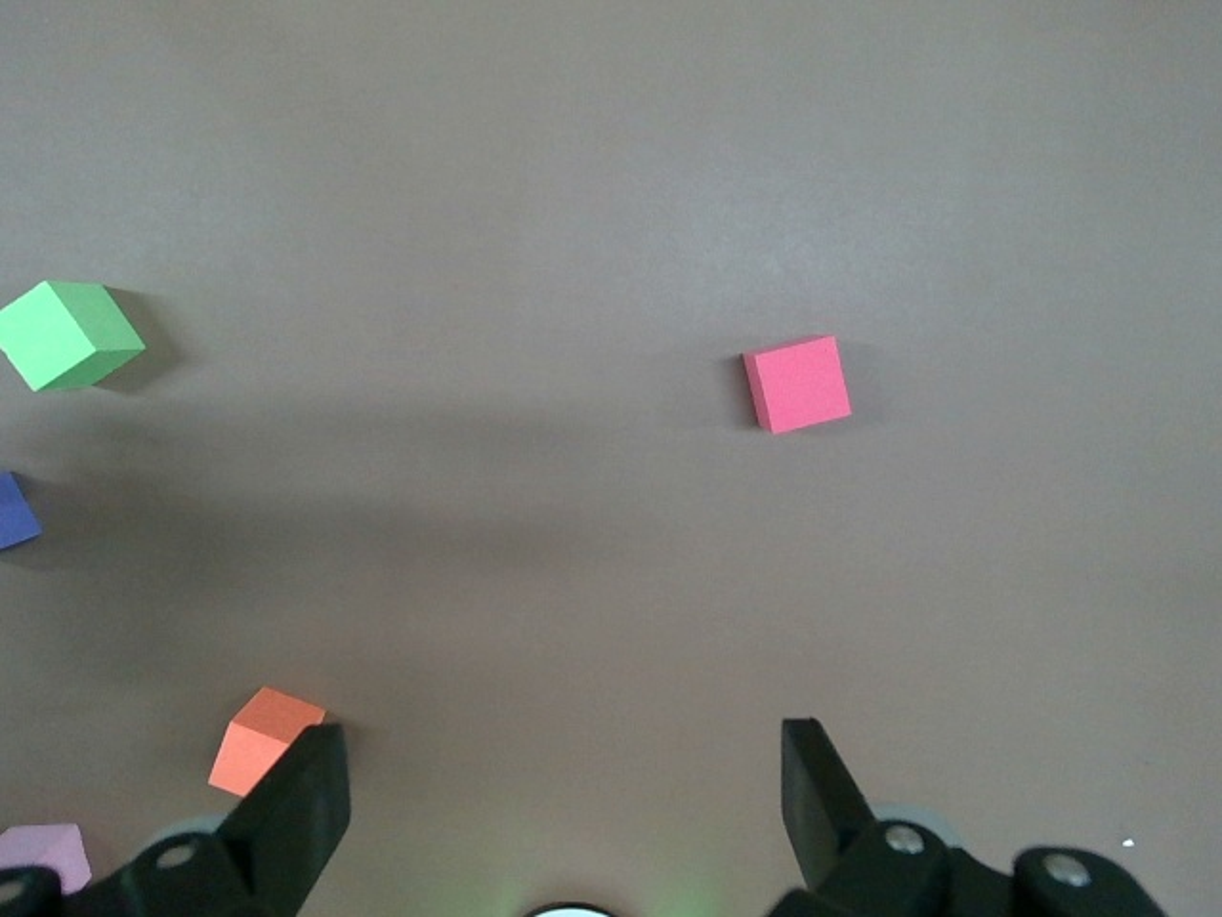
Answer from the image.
what's the camera-frame offset from the orange block at (264,726) to the green block at (65,335) (left/right, up/down, forward/back)?
(1) left 10.7cm, up 31.3cm, back 7.9cm (2) left 10.7cm, down 31.3cm, back 7.9cm (3) right 10.7cm, up 31.3cm, back 7.9cm (4) right 10.7cm, down 31.3cm, back 7.9cm

1

With fingers that open to 4cm, is the pink block at (795,377) narrow enough for the gripper to close around it?
(1) No (2) Yes

1

If the robot picked up the pink block at (795,377) and carried it over to the orange block at (264,726), would it move up or down in the image?
(1) up (2) down

2

To reach the orange block at (264,726), which way would the pink block at (795,377) need to slide across the image, right or left?
(1) left (2) right

1

